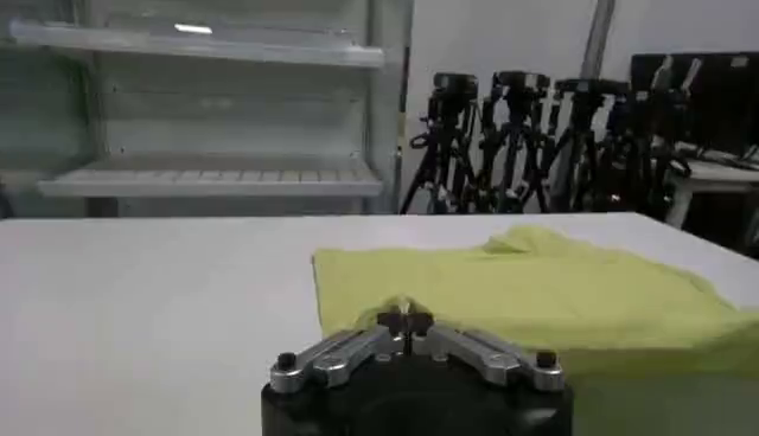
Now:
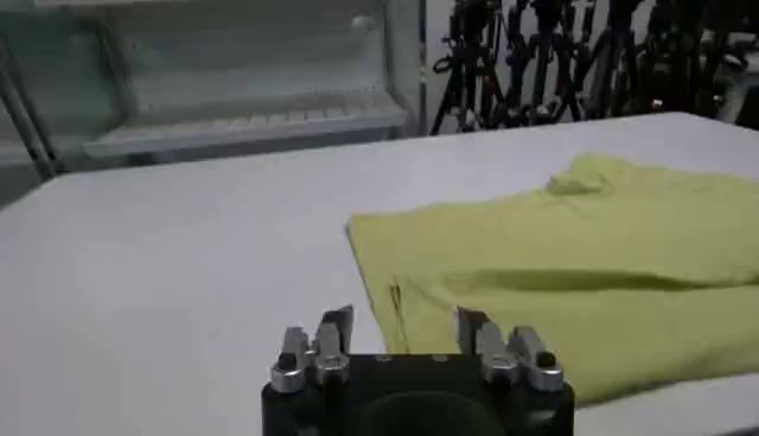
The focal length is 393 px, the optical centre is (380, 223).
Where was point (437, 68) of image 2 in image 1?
[413, 143]
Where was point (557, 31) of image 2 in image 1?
[526, 123]
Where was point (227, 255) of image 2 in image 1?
[167, 332]
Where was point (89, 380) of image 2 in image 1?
out of view
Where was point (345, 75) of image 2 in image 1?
[324, 140]
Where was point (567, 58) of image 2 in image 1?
[534, 148]
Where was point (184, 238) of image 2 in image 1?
[123, 307]
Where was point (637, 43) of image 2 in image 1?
[597, 141]
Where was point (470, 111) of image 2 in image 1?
[442, 188]
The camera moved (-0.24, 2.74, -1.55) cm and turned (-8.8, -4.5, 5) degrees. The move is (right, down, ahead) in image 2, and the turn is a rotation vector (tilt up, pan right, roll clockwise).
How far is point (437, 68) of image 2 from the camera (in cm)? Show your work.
In image 1: (413, 143)
Lens distortion: small
With the camera's turn undone = (413, 143) rotated by (8.8, 4.5, -5) degrees = (436, 72)
Parallax in y = 72 - 68 = 4 px, too small to triangulate
Estimated depth: about 141.6 cm
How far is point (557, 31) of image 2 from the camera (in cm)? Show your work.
In image 1: (526, 123)
Lens distortion: small
With the camera's turn undone = (526, 123) rotated by (8.8, 4.5, -5) degrees = (559, 36)
Parallax in y = 36 - 31 = 5 px, too small to triangulate
Estimated depth: about 131.1 cm
